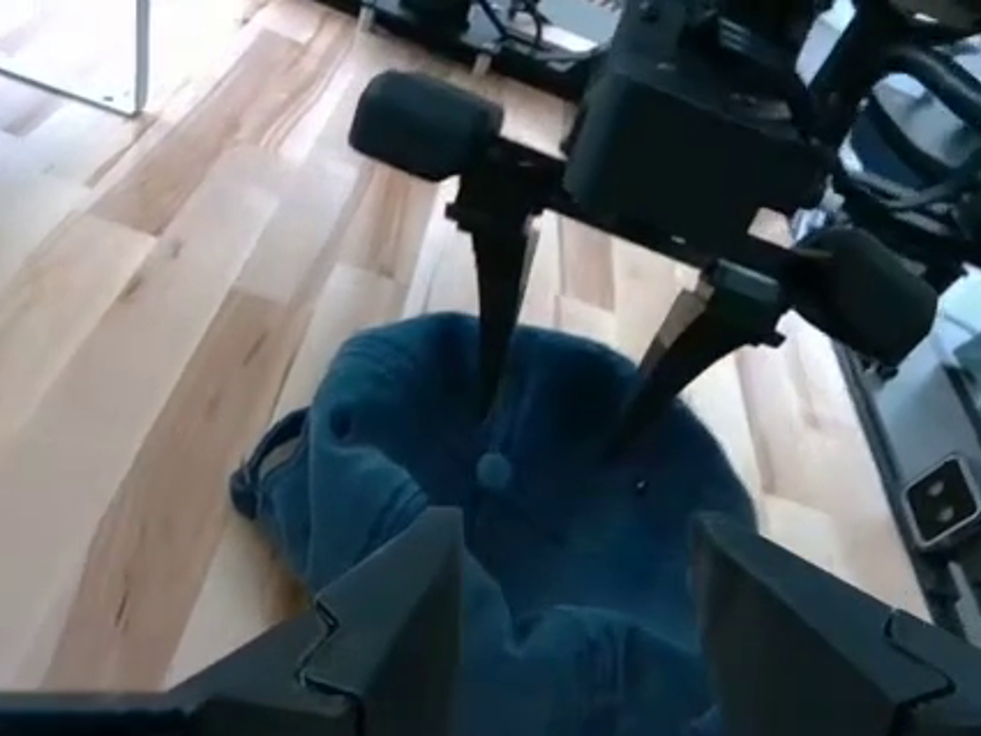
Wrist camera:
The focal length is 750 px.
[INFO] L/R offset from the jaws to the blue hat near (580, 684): 14 millimeters right
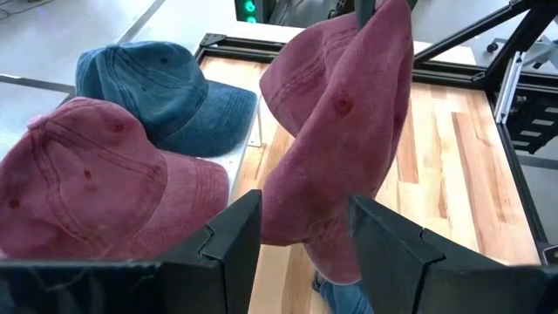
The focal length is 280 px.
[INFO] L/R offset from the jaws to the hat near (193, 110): 137 millimeters left
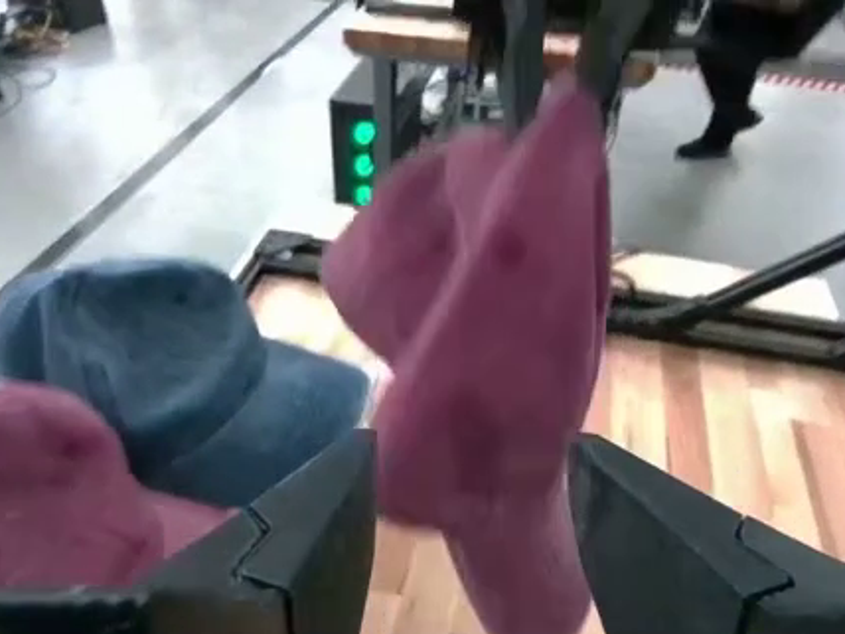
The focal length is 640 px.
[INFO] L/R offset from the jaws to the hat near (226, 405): 140 millimeters left
